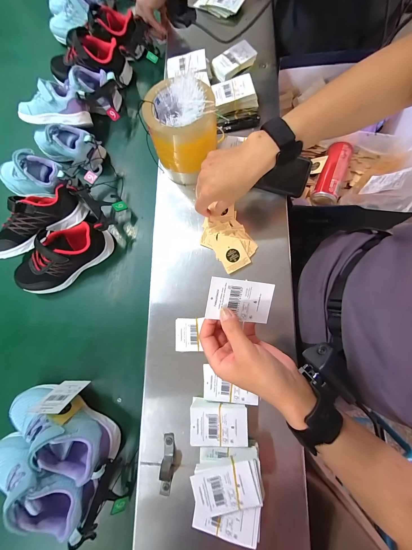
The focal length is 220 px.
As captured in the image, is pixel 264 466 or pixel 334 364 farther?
pixel 264 466

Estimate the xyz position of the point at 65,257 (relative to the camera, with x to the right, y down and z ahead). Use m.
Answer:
(-0.235, -0.028, 0.367)

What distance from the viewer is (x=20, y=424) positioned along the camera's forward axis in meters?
0.332

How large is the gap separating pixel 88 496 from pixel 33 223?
0.426 meters

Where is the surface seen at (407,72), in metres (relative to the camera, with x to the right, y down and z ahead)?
(0.208, -0.209, 0.228)

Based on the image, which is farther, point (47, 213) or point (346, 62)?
point (346, 62)

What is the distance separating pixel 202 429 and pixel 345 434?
174 millimetres

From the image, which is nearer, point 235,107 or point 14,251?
point 14,251

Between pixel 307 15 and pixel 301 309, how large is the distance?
656mm

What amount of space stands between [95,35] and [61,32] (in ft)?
0.494

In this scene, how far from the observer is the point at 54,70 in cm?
49.8

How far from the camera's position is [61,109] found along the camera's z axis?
0.433 metres

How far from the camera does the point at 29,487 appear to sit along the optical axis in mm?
283

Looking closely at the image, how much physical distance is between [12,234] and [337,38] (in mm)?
839

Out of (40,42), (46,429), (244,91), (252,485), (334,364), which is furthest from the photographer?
(40,42)

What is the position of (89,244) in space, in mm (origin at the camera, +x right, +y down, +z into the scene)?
(-203, -53, 382)

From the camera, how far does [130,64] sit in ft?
1.708

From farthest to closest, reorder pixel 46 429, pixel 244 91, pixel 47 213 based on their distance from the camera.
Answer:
pixel 244 91 > pixel 47 213 > pixel 46 429

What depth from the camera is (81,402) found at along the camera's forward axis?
0.356 meters

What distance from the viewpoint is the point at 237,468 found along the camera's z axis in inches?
11.03

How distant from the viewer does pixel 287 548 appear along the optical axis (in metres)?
0.590

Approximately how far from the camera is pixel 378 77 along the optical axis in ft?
0.776

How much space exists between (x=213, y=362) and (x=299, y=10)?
29.25 inches
